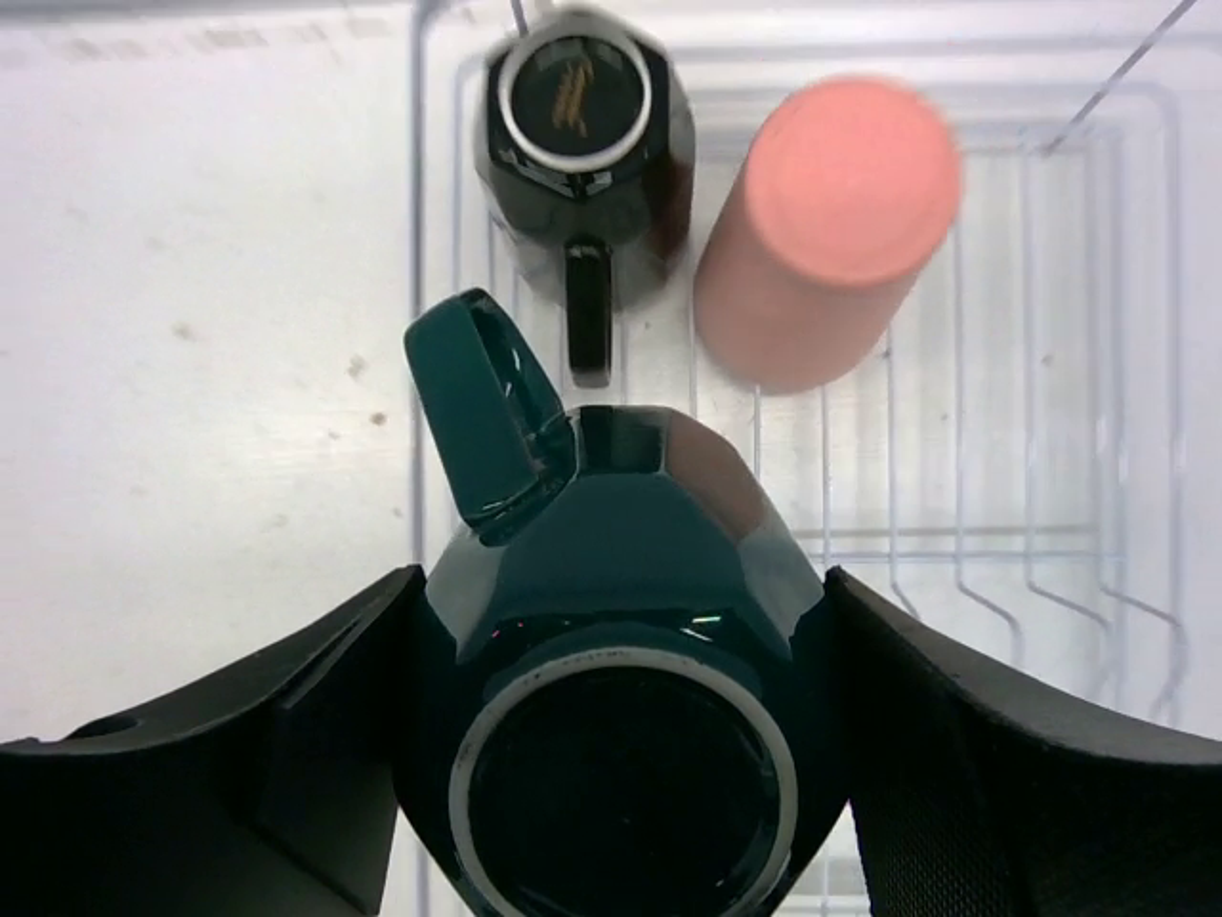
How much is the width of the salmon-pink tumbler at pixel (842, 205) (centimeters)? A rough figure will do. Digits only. 6
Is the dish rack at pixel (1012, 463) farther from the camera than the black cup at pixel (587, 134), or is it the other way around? dish rack
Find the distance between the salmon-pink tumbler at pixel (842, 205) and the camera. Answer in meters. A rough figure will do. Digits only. 0.21
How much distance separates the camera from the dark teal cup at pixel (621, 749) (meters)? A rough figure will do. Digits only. 0.10
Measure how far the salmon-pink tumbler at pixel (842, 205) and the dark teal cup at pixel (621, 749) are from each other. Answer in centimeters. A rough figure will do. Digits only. 17
